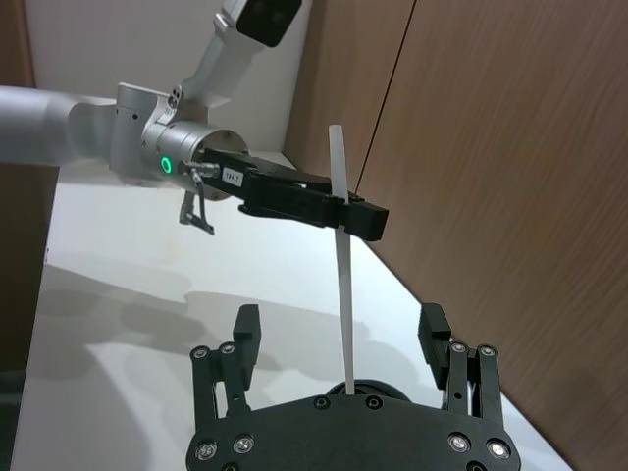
[INFO] 3D dist the point at (338, 101) to the point at (36, 111): 57 centimeters
[INFO] estimated depth of the point at (338, 101): 80 centimeters
[INFO] range offset the point at (127, 278) behind the point at (576, 336): 11 centimeters
[INFO] viewer distance to the point at (77, 261): 52 centimeters
[INFO] range to the point at (109, 77): 80 centimeters
[INFO] depth at the point at (36, 111): 35 centimeters
[INFO] the point at (426, 63) distance from lens: 57 centimeters
